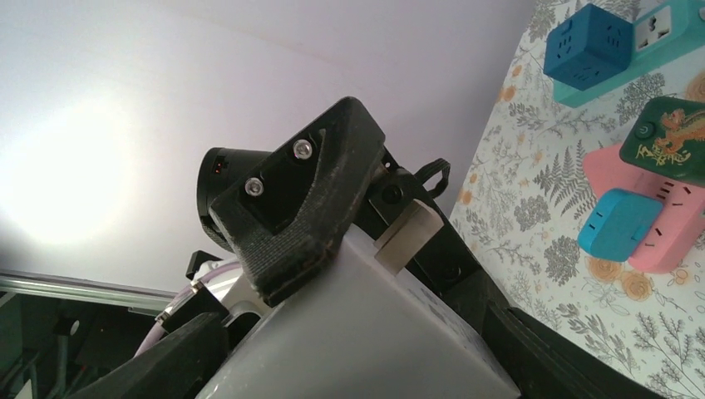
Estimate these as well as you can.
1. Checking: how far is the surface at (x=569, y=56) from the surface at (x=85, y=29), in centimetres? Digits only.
71.0
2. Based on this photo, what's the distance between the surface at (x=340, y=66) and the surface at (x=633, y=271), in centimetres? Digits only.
53.2
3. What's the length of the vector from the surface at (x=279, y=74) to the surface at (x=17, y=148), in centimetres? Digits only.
47.9
